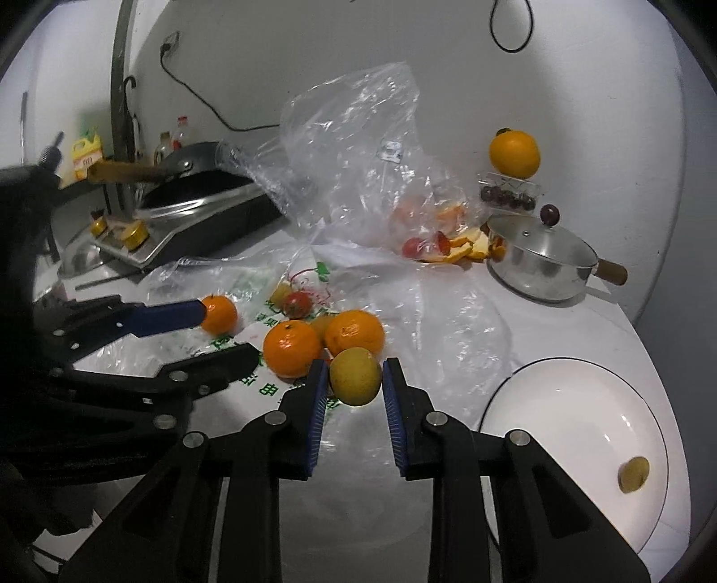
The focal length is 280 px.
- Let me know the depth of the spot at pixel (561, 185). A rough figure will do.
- Roughly 44 centimetres
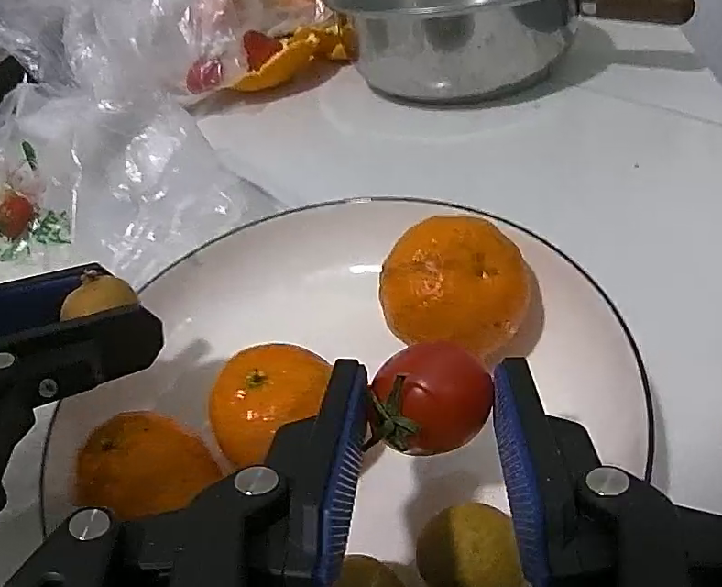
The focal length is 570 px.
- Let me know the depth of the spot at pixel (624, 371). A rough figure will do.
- Roughly 13 centimetres
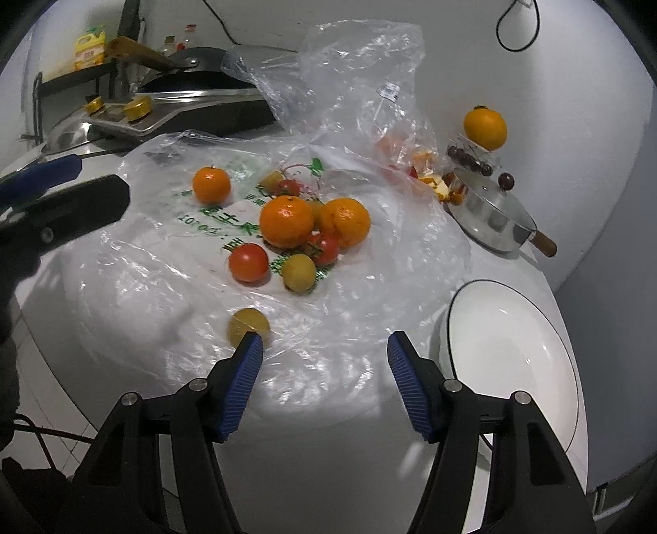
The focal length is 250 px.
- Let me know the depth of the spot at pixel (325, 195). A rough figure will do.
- Roughly 25 centimetres
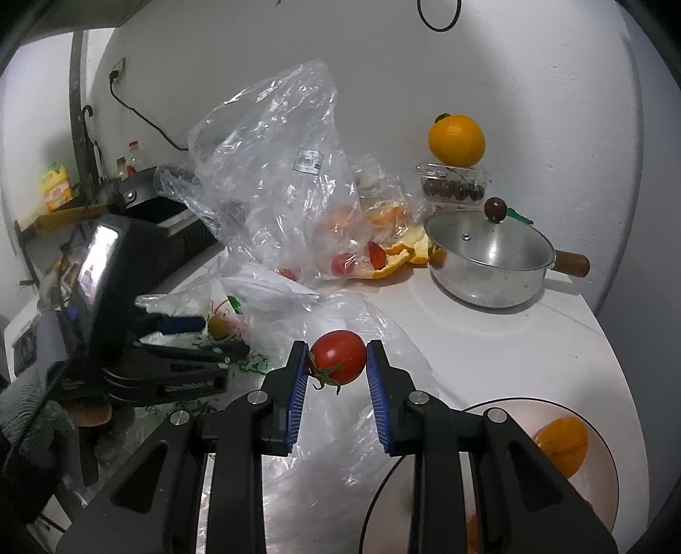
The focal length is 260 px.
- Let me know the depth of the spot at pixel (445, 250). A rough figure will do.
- Roughly 26 centimetres
